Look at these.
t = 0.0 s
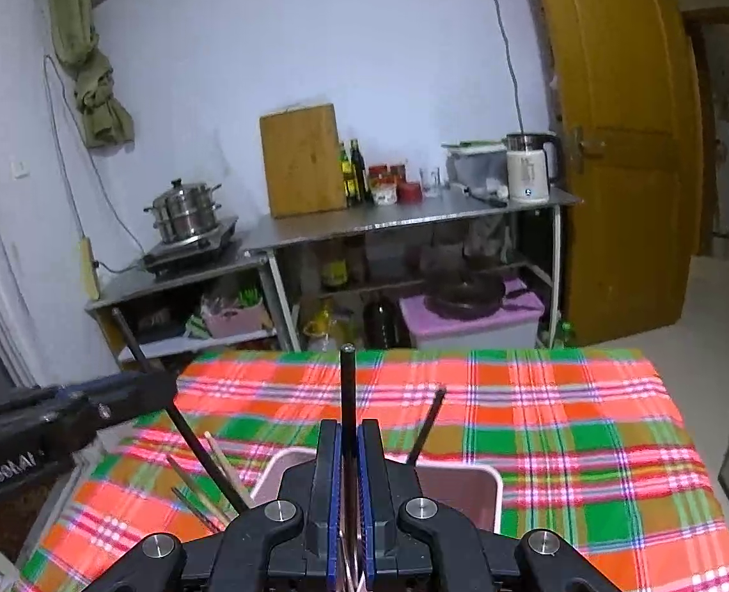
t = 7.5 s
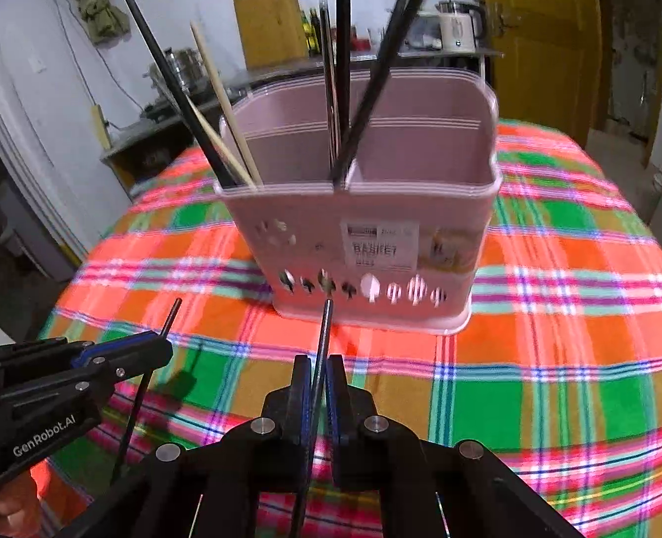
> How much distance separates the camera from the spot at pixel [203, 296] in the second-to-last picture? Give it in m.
1.37 m
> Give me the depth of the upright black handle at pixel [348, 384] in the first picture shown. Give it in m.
0.11 m
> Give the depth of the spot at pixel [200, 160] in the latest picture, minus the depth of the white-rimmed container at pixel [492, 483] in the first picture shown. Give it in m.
0.30 m
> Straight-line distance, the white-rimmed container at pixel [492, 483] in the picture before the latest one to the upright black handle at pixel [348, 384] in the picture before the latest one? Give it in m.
0.15 m
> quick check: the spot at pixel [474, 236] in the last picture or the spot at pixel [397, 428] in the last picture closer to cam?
the spot at pixel [397, 428] in the last picture
